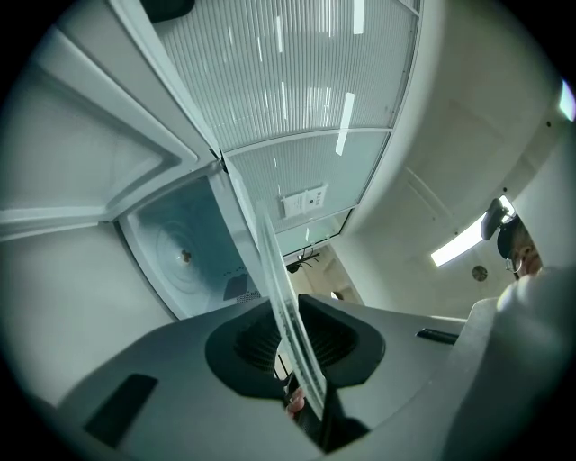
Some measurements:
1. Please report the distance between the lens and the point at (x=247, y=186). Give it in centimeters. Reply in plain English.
The depth is 95 cm.
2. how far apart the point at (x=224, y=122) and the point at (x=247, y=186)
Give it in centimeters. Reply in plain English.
~46 cm
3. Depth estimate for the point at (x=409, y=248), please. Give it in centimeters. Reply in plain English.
Approximately 208 cm.
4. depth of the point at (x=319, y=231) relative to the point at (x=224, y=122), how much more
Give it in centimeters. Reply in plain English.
I'd say 155 cm.
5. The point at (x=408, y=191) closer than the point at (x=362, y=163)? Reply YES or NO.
NO
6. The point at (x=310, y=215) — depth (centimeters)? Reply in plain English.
It's roughly 157 cm from the lens.
